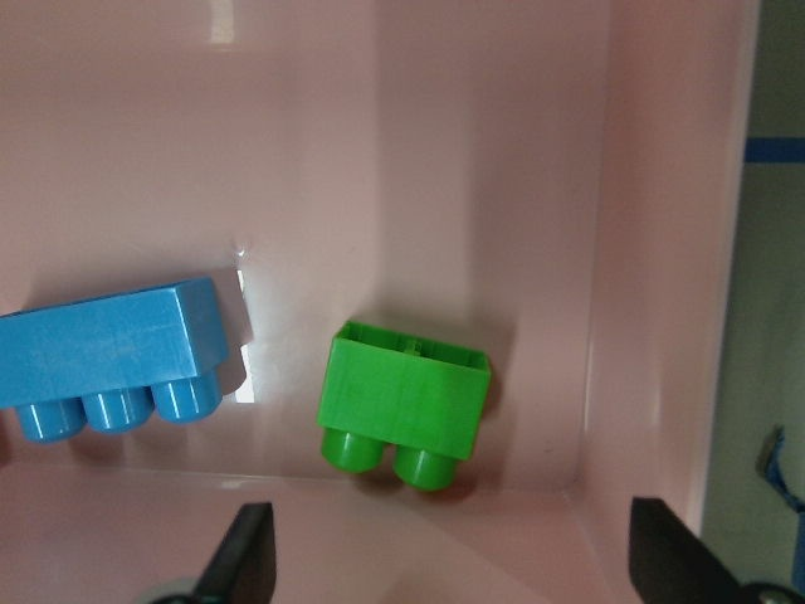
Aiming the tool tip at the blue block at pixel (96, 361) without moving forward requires 0.137m left and 0.028m up.
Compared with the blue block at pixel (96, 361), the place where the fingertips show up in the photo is lower.
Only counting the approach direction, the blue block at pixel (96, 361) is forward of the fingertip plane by 0.078m.
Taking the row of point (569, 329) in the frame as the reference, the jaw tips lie below it.
